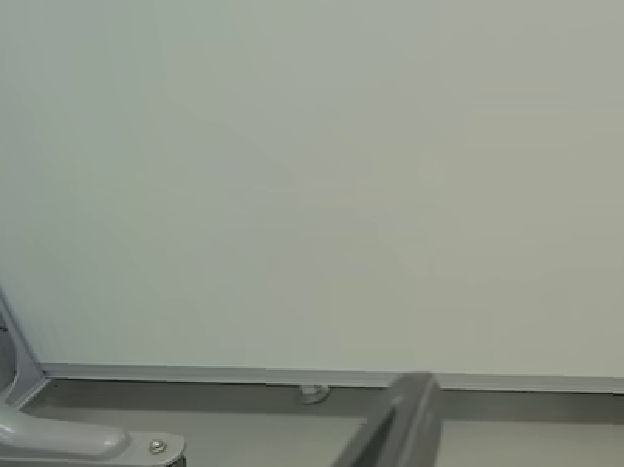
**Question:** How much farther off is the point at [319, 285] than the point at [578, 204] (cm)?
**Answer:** Approximately 13.5 cm

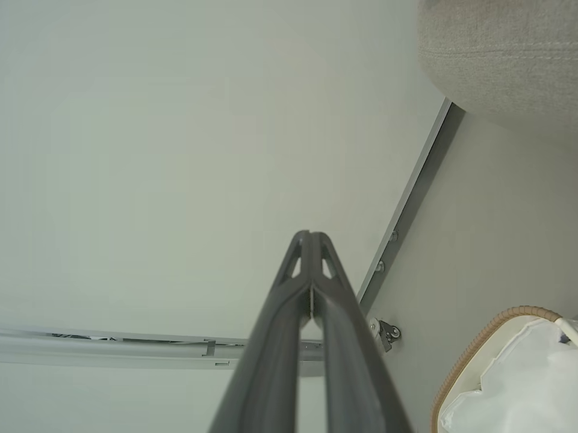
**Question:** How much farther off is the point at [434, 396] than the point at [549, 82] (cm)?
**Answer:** Approximately 44.2 cm

